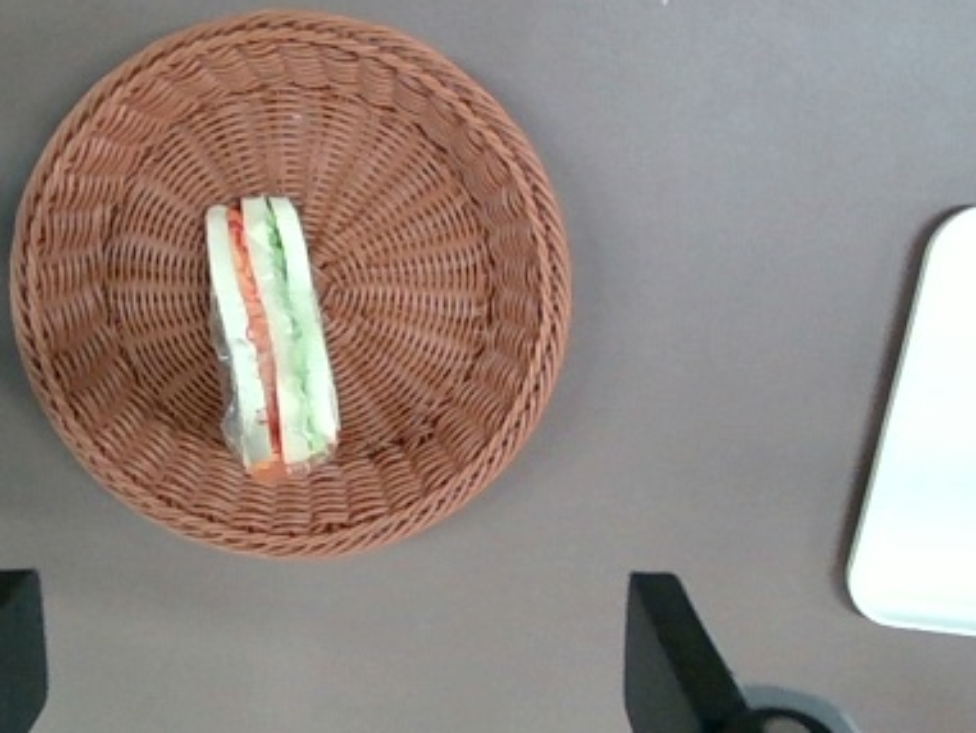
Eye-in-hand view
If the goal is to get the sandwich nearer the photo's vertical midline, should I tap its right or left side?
left
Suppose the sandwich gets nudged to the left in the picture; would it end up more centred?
no
